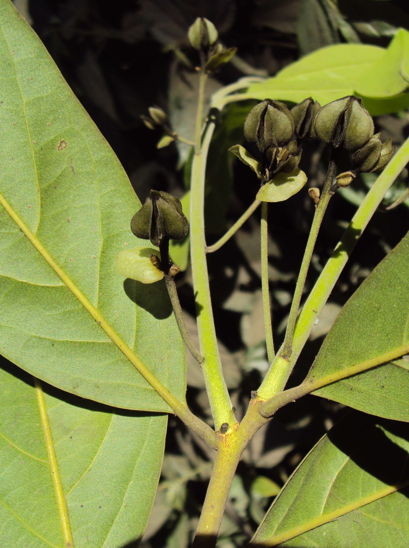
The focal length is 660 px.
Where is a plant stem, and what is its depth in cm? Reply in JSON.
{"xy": [201, 277], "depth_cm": 15.7}
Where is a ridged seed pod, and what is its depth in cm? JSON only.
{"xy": [344, 124], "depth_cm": 12.7}
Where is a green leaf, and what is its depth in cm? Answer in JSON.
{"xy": [319, 74], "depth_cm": 18.2}
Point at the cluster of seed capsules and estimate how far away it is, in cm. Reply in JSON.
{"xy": [318, 126], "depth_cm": 13.0}
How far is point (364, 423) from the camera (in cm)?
15.6
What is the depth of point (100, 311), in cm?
15.1
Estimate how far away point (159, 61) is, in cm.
25.0
